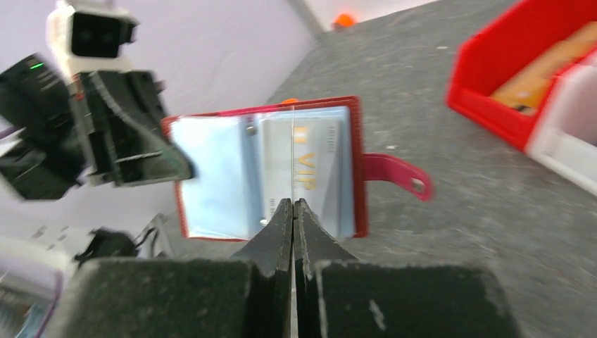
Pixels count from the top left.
Query: Along the approach direction, how far must the gripper still advance to reach the grey credit card at (303, 176)? Reply in plain English.
Result: Projected onto the approach axis, the distance from the fingertips to the grey credit card at (303, 176) comes to 5.6 cm.
Query: How far left or right should I steer the arm to line up with the grey credit card at (303, 176)? Reply in plain English.
Result: The left/right displacement of the grey credit card at (303, 176) relative to the tool tip is 0.6 cm to the right.
